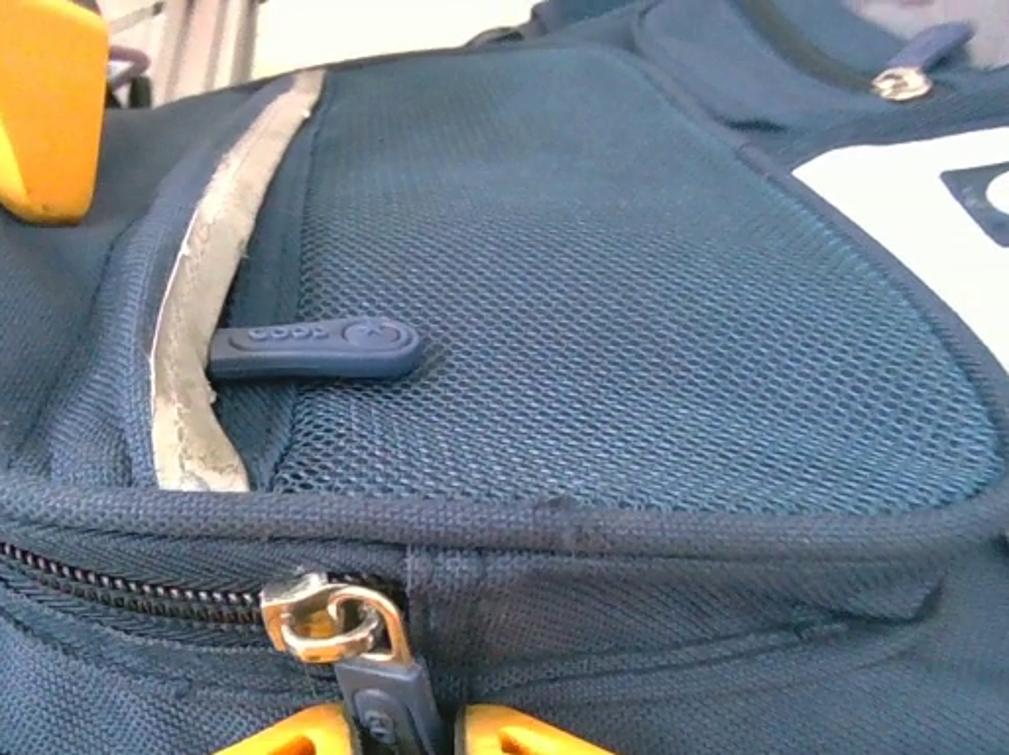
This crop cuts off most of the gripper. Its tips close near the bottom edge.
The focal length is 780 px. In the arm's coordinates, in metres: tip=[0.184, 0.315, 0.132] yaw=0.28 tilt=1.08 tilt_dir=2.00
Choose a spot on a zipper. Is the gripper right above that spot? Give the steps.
Zipper: at (907, 79)
Going straight down, the gripper lands at: (416, 746)
Error right in the image: about 0.115 m
Error up in the image: about 0.165 m
Image right, in the arm's axes = (cos(yaw), sin(yaw)) = (cos(0.28), sin(0.28)) = (0.961, 0.276)
Image up, in the arm's axes = (-sin(yaw), cos(yaw)) = (-0.276, 0.961)
Move = error right * image right + error up * image up = 0.115 * (0.961, 0.276) + 0.165 * (-0.276, 0.961) = (0.065, 0.190) m
New position = tip + move = (0.184, 0.315) + (0.065, 0.190) = (0.249, 0.505) m
Distance to move = sqrt(0.065^2 + 0.190^2) = 0.201 m
Lined up (within 0.02 m)? 0.201 >= 0.02, so no
